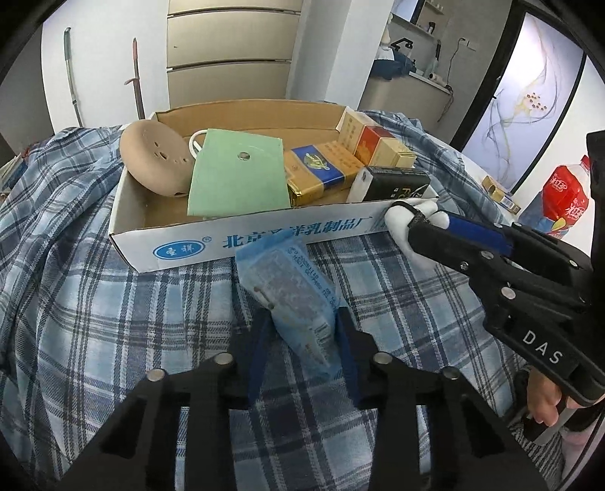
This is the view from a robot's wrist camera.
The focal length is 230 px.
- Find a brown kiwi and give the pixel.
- not in view
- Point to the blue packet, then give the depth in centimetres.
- (293, 291), 10.8 centimetres
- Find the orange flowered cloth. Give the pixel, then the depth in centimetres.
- not found
